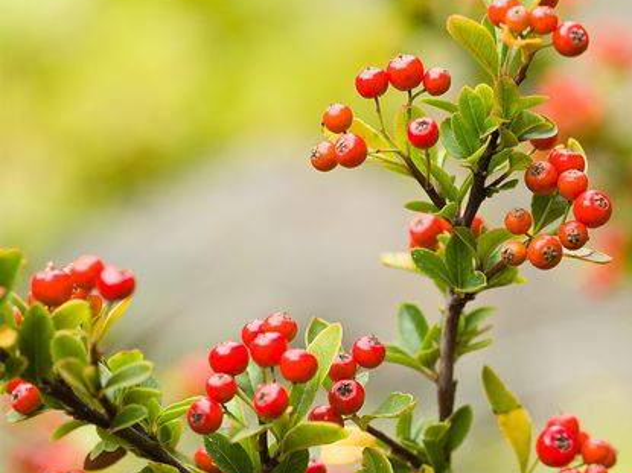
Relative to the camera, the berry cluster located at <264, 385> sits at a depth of 316mm.
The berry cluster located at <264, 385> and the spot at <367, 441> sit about 34mm from each other.
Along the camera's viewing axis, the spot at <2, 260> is 303mm out.
